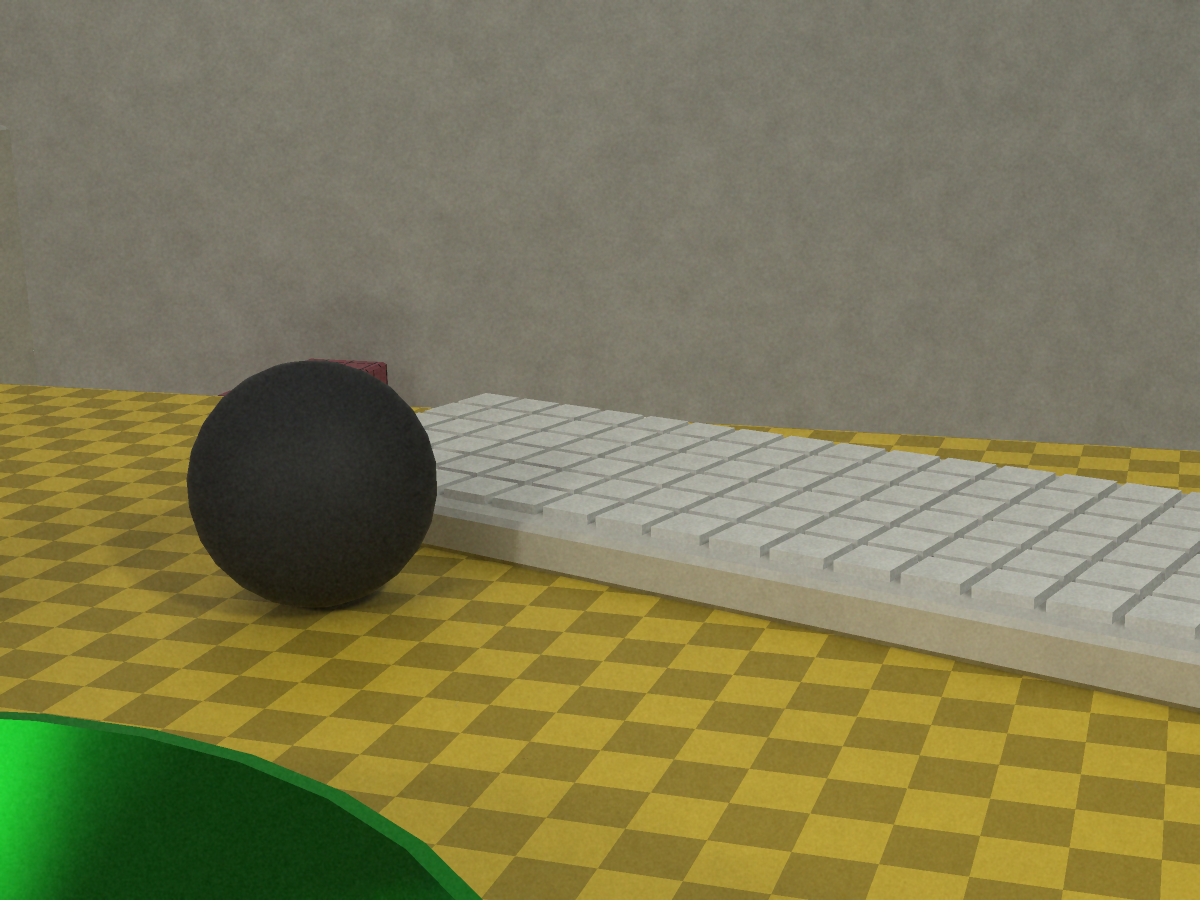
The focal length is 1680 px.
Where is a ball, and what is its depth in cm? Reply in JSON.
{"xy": [312, 484], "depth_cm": 42.1}
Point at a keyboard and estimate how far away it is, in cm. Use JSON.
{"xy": [836, 538], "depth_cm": 45.2}
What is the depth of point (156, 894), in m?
0.254
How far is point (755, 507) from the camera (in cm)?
48.0
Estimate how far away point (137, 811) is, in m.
0.261
